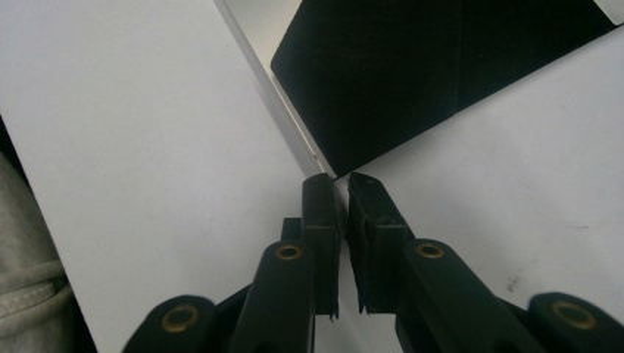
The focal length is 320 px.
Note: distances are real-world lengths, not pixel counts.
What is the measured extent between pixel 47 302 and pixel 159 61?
12.5 cm

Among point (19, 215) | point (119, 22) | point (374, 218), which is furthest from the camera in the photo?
point (19, 215)

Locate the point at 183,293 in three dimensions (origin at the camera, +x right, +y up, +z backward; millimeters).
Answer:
(-43, -39, -106)

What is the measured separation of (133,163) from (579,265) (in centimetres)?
16.3

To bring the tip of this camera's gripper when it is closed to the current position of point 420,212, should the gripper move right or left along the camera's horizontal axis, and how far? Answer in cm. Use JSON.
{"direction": "right", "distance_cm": 3.0}

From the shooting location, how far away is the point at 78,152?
0.115 m

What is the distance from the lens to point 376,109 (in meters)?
0.120

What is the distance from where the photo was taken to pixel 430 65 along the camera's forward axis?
0.125 metres

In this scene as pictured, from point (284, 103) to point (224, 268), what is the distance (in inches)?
2.49

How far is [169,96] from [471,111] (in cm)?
11.6

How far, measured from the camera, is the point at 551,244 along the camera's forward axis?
0.114m

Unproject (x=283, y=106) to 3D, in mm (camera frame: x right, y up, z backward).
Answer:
(-11, 26, -121)

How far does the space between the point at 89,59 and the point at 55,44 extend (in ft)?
0.049

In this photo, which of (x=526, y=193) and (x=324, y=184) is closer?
(x=324, y=184)

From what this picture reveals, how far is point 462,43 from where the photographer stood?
0.127 m

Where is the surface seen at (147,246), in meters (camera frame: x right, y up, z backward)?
(-0.056, -0.024, -0.109)

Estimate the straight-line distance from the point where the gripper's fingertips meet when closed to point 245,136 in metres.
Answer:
0.040

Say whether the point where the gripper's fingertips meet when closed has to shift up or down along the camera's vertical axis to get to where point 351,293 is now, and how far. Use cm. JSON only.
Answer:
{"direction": "down", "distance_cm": 3.0}

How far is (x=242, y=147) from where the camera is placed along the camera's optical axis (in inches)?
4.62

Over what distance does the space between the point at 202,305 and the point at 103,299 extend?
0.238 feet

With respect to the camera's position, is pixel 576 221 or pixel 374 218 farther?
pixel 576 221

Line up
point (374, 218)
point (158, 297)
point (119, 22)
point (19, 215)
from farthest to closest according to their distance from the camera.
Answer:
point (19, 215)
point (119, 22)
point (158, 297)
point (374, 218)

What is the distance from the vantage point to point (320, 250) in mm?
72

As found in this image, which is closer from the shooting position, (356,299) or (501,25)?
(356,299)

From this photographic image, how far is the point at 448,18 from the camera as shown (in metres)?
0.129

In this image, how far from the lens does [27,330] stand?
0.458 feet

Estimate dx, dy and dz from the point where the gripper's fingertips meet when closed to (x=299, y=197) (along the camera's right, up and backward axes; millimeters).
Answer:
(-13, -1, -2)
